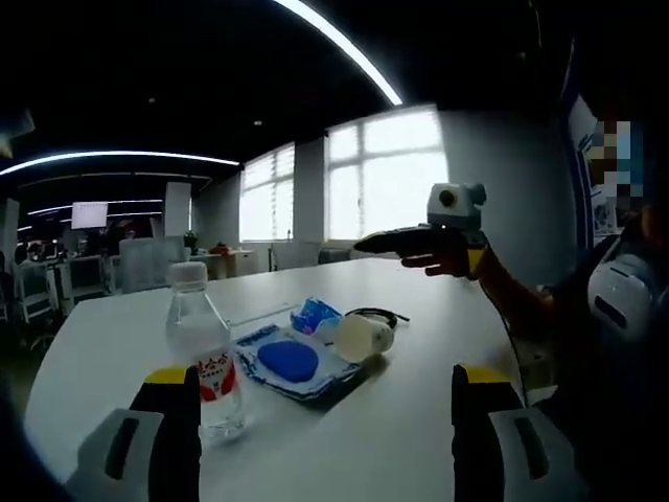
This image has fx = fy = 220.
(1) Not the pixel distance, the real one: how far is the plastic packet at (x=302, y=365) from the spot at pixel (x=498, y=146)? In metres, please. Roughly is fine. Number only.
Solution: 2.7
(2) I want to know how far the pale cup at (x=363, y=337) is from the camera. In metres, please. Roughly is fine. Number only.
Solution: 0.3
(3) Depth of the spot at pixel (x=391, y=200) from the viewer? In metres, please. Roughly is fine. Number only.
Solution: 2.6
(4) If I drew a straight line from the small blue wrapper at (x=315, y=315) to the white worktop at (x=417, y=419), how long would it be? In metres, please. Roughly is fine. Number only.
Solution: 0.3
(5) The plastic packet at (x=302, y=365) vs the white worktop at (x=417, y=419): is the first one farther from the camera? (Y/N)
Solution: Y
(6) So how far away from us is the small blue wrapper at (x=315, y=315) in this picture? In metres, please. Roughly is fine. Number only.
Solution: 0.5
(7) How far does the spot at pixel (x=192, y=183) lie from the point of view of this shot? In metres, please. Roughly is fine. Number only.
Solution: 5.4
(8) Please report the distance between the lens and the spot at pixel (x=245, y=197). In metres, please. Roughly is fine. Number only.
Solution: 4.7
